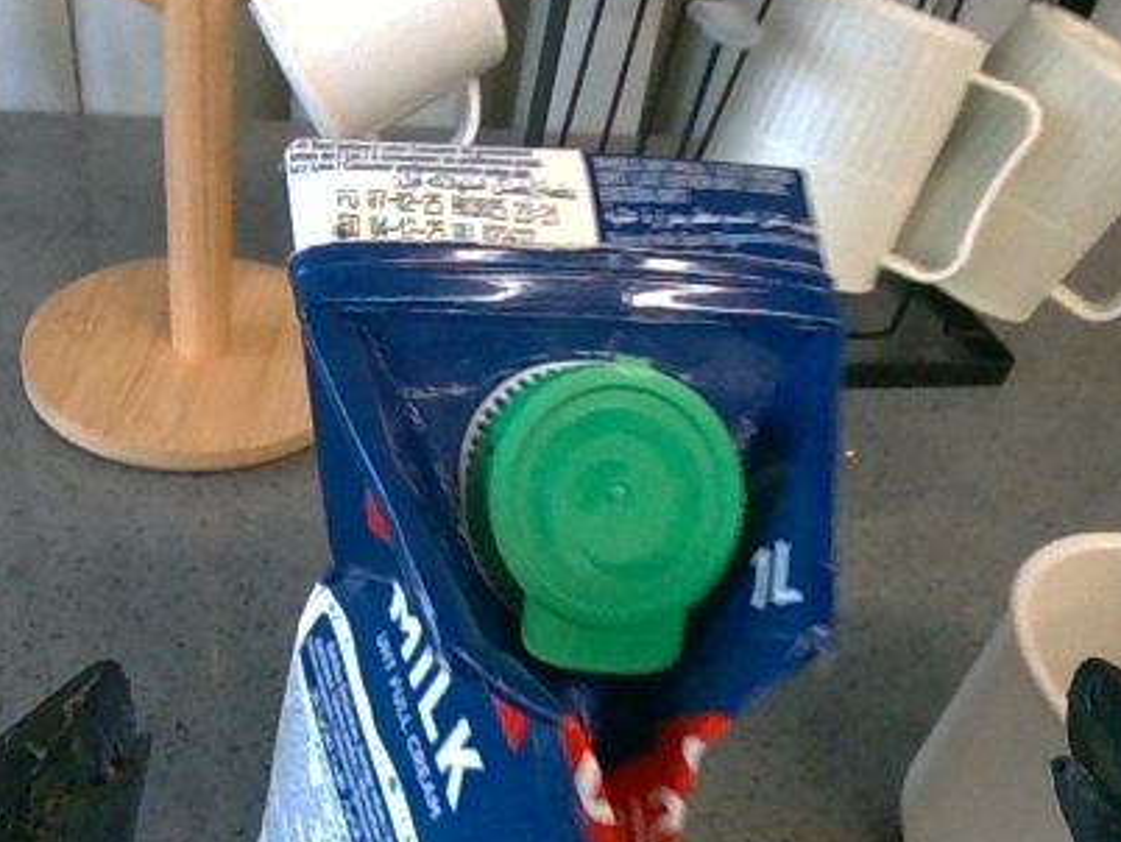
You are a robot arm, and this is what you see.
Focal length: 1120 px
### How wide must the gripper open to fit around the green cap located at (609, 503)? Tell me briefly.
My estimate is 1.2 inches.

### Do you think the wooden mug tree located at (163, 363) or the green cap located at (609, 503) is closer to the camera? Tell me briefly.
the green cap

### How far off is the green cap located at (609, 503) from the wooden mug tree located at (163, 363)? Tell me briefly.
That's roughly 12.4 inches.

